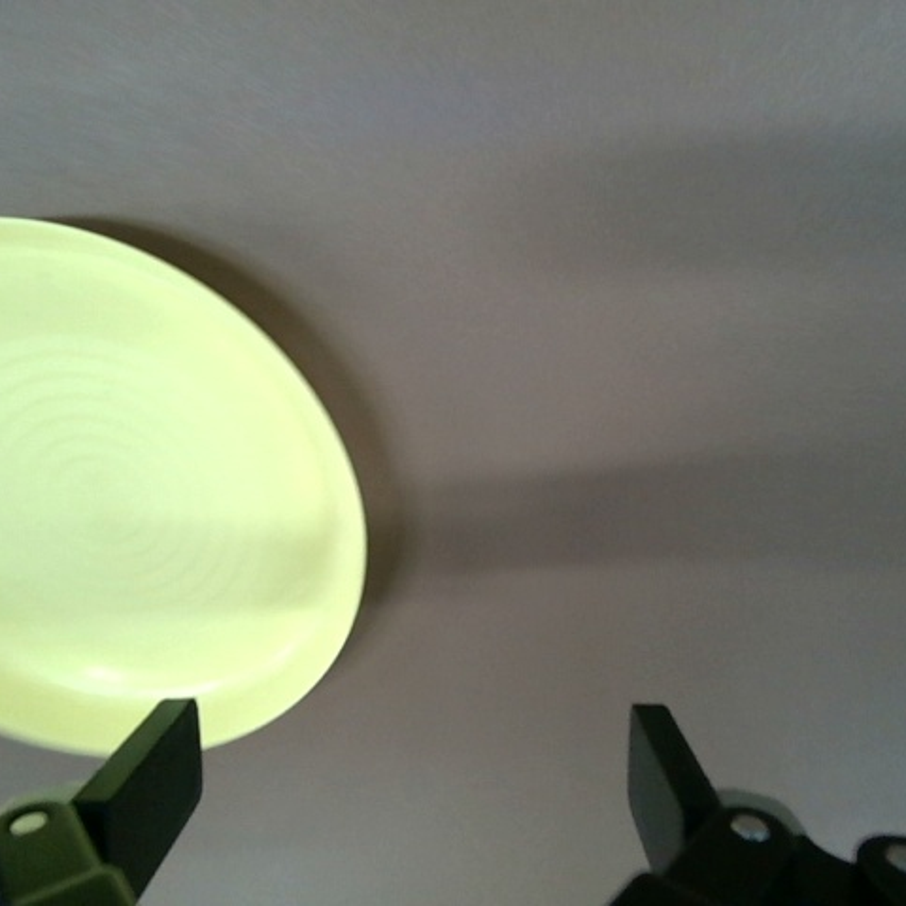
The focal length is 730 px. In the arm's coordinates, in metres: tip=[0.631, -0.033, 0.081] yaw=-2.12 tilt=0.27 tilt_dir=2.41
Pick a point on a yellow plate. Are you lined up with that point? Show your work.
Yellow plate: pixel (70, 484)
Going straight down, the gripper lands at: (448, 539)
Gap right in the image: about -0.122 m
Gap up in the image: about 0.021 m
Image right, in the arm's axes = (cos(yaw), sin(yaw)) = (cos(-2.12), sin(-2.12)) = (-0.522, -0.853)
Image up, in the arm's axes = (-sin(yaw), cos(yaw)) = (0.853, -0.522)
Move = gap right * image right + gap up * image up = -0.122 * (-0.522, -0.853) + 0.021 * (0.853, -0.522) = (0.082, 0.093) m
Goal = tip + move = (0.631, -0.033) + (0.082, 0.093) = (0.713, 0.060) m
Distance to move = sqrt(0.082^2 + 0.093^2) = 0.124 m
Lined up (within 0.02 m)? 0.124 >= 0.02, so no
